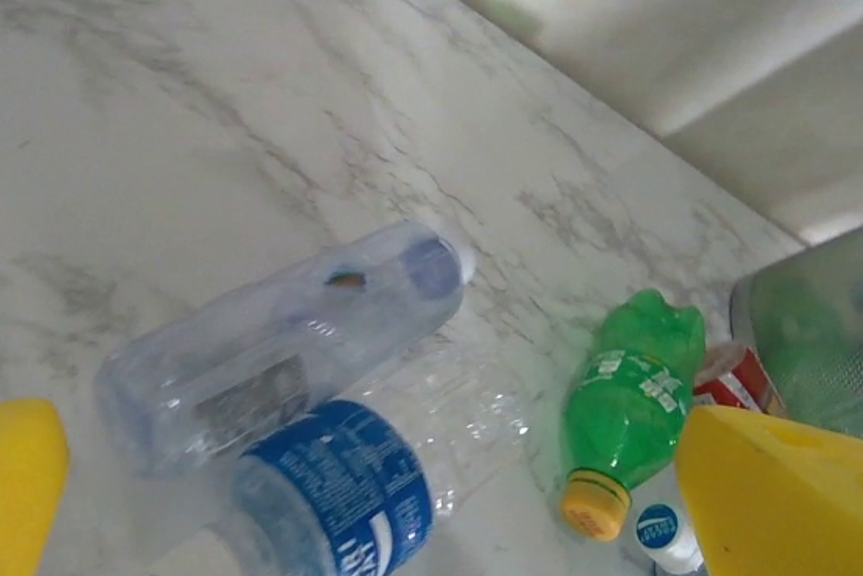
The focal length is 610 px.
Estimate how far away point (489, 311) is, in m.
0.362
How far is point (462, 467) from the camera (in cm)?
24.9
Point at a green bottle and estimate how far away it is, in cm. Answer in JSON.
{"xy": [628, 406], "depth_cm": 32.1}
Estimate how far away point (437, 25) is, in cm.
45.6
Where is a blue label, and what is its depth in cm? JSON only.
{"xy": [358, 473], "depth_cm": 20.2}
